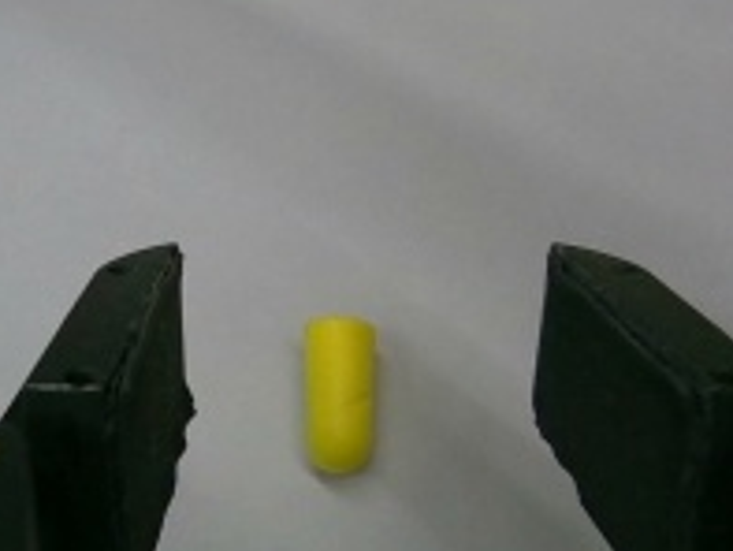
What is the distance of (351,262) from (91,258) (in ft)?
0.171

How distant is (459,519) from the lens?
128 millimetres

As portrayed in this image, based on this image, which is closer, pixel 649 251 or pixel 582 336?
pixel 582 336

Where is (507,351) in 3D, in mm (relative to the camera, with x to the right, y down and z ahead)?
(24, 13, 141)

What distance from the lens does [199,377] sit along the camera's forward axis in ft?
0.467

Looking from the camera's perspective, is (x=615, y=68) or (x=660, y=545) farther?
(x=615, y=68)

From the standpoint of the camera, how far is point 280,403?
0.139m

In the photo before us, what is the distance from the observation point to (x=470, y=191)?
0.519 ft

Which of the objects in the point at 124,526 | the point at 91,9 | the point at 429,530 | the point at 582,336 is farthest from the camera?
the point at 91,9

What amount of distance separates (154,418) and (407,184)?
0.091 metres

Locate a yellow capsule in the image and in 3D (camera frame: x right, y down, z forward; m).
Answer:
[340, 392], at (-0.005, 0.019, 0.132)

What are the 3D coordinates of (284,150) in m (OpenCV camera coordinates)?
(-0.017, -0.026, 0.167)

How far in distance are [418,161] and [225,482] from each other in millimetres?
72

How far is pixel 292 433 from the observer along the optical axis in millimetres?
136

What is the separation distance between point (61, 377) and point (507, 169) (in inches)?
4.36

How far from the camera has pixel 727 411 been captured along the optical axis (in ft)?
0.235

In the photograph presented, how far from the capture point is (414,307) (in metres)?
0.146

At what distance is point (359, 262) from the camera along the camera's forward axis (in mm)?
152
